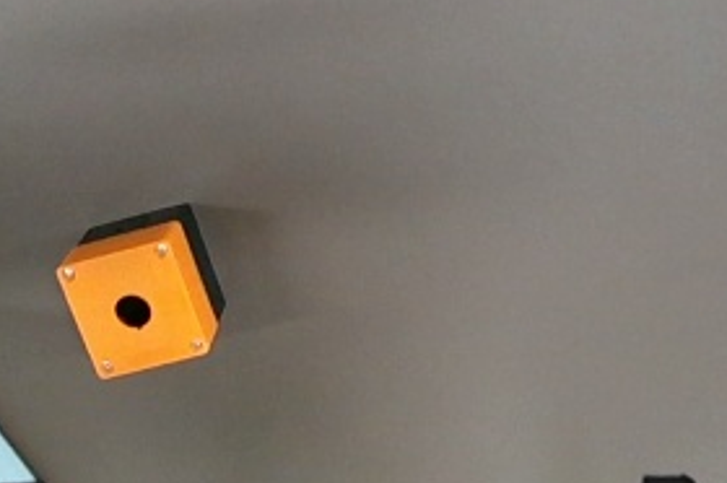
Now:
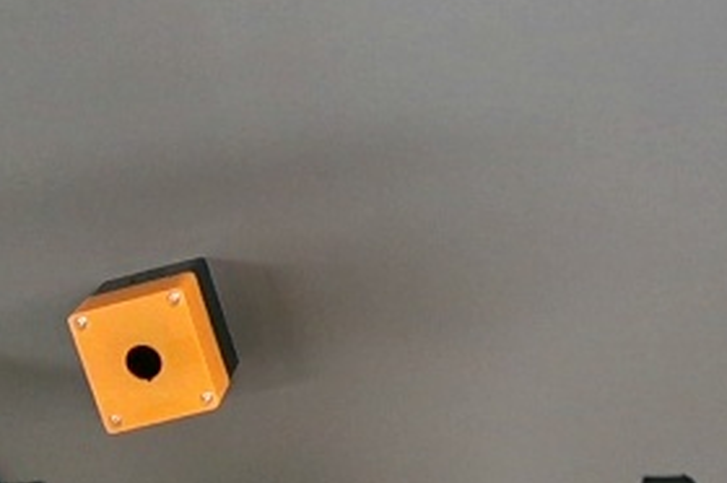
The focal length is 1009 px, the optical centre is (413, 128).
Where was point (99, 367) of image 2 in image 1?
[89, 317]
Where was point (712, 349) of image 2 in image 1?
[689, 282]
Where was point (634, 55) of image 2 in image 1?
out of view
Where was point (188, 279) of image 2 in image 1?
[174, 229]
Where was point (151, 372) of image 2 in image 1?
[141, 320]
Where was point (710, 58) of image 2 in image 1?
[693, 0]
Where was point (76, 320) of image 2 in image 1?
[64, 272]
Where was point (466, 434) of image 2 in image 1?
[449, 366]
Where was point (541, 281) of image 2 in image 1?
[522, 220]
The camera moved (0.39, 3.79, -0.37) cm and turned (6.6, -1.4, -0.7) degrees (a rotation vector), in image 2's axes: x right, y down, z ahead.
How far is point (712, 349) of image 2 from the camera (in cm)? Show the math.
Same point in image 1: (689, 282)
Lens distortion: small
With the camera's turn undone = (689, 282) rotated by (-6.6, 1.4, 0.7) degrees = (720, 409)
Shift in y = 409 − 349 = 60 px
Pixels from centre = 409 − 128 = 281 px
Depth = (focal length × move down − pixels from centre × move ahead) ÷ shift = (1009 × 3.79 − 281 × (-0.37)) ÷ 60 = (3824.11 − (-103.97)) ÷ 60 = 3928.08 ÷ 60 = 65.5 cm
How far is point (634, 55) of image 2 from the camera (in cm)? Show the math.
Same point in image 1: out of view, so can't triangulate
Depth by eye ≈ 61.4 cm
